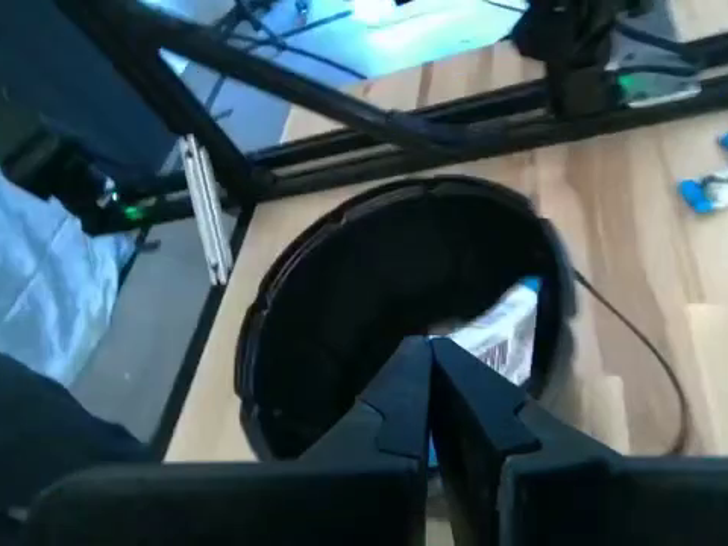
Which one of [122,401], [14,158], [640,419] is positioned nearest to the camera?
[640,419]

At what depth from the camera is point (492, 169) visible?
453mm

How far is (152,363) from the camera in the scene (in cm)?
183.5

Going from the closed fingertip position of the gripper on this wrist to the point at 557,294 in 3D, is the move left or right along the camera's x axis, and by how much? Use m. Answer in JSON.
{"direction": "right", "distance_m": 0.066}

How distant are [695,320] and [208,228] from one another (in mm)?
440

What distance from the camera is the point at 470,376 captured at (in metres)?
0.083

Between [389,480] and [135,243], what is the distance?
255.3cm

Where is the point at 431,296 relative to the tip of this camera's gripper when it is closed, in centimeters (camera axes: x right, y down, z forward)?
(3.3, -0.2, 24.3)

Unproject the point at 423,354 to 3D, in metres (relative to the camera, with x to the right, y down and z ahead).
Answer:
(0.012, 0.016, 0.094)

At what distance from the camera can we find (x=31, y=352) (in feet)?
6.343

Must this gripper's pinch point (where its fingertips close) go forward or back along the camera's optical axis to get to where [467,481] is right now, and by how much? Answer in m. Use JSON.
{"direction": "back", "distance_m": 0.035}

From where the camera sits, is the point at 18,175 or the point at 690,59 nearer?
the point at 690,59

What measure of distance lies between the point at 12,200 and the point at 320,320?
2065 mm

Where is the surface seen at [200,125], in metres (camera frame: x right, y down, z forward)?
(-0.160, -0.146, 0.495)

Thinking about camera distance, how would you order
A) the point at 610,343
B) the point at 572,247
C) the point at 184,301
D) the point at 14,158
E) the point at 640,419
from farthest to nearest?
the point at 184,301, the point at 14,158, the point at 572,247, the point at 610,343, the point at 640,419

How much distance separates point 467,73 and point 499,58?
1.49 inches

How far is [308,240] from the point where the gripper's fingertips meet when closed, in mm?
206

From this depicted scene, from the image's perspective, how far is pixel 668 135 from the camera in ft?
1.274

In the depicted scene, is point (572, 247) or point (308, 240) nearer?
point (308, 240)

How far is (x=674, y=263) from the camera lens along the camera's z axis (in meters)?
0.328

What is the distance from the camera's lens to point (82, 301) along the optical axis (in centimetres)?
210.0

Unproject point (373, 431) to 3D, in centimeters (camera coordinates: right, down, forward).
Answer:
(0.1, 2.1, 6.5)

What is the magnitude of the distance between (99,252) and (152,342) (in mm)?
568

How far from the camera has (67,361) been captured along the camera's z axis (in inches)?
80.05

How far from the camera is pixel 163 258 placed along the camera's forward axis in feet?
7.211

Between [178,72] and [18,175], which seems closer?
[178,72]

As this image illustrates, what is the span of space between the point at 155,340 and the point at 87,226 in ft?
4.340
